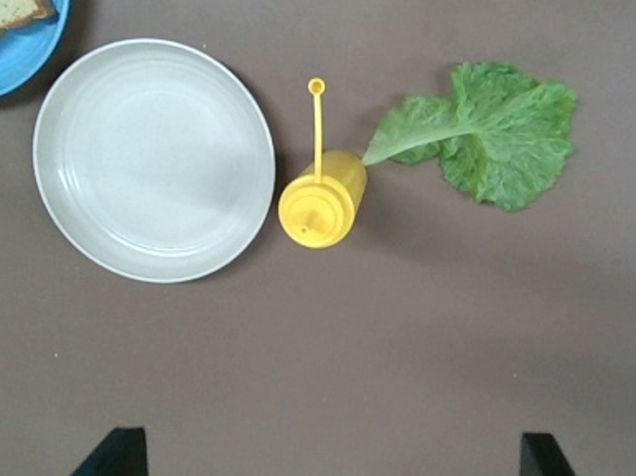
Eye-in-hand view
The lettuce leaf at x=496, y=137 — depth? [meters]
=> 0.507 m
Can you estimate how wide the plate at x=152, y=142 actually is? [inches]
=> 7.7 in
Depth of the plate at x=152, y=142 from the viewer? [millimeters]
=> 529 mm
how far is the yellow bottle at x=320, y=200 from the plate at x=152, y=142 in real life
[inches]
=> 8.4 in
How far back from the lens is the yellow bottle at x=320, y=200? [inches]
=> 15.3 in
